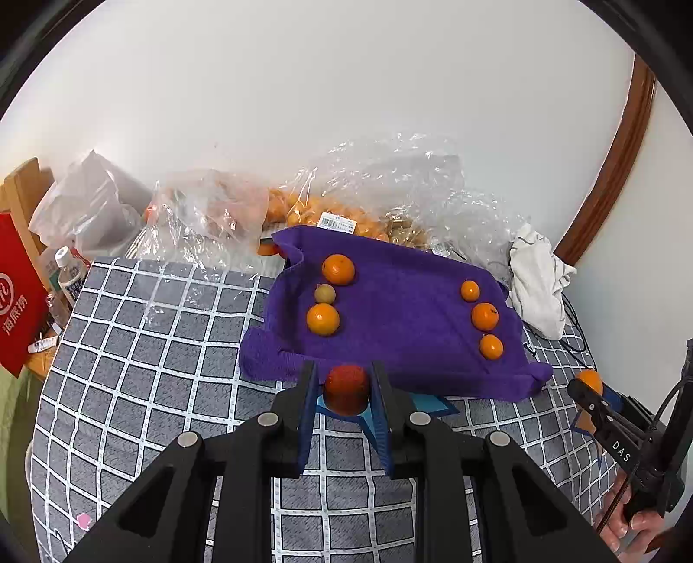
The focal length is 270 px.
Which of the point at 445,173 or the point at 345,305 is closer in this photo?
the point at 345,305

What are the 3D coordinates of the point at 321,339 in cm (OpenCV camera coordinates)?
(-2.2, 4.2, 28.4)

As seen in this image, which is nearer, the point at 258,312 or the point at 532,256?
the point at 258,312

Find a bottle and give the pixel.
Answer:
(72, 273)

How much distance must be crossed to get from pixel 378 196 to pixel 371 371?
14.96 inches

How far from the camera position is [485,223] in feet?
1.48

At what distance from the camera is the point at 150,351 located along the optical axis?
22.3cm

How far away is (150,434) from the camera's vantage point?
0.560 ft

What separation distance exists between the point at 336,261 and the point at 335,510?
273 millimetres

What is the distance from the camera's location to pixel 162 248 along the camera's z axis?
27.7 cm

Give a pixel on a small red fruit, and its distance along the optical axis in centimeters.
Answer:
(347, 388), 10.8 centimeters

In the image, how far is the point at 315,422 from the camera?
224mm

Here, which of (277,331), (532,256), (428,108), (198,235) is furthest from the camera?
(532,256)

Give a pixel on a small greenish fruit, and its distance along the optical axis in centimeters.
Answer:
[325, 293], 30.5 centimeters

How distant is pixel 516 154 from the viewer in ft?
1.30

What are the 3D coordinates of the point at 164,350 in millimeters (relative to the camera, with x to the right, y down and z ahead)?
(-185, 52, 230)

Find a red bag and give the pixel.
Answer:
(17,294)

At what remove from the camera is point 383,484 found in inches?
7.74

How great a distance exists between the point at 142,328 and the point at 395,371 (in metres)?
0.28

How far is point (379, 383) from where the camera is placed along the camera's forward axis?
0.324 ft

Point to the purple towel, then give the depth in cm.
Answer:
[403, 320], 33.0 cm

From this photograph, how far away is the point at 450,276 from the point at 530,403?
0.771 ft
